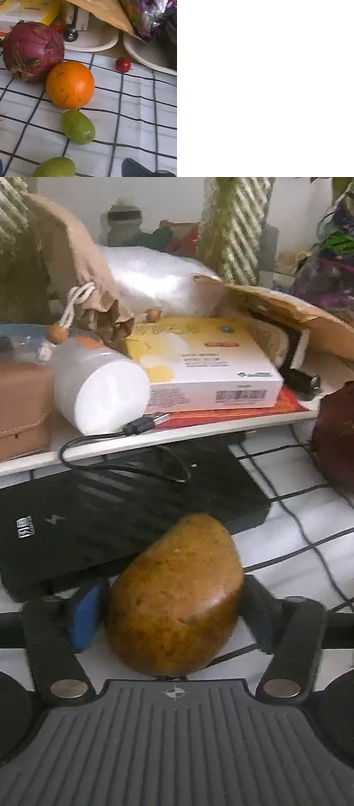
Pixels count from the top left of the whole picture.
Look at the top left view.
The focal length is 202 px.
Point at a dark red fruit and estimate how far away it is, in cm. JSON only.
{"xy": [33, 51], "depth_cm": 20.6}
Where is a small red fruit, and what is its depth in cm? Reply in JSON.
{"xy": [122, 64], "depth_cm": 26.5}
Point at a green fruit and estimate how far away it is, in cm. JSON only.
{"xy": [54, 176], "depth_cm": 15.6}
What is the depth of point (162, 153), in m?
0.191
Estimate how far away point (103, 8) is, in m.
0.273
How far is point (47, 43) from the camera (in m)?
0.211
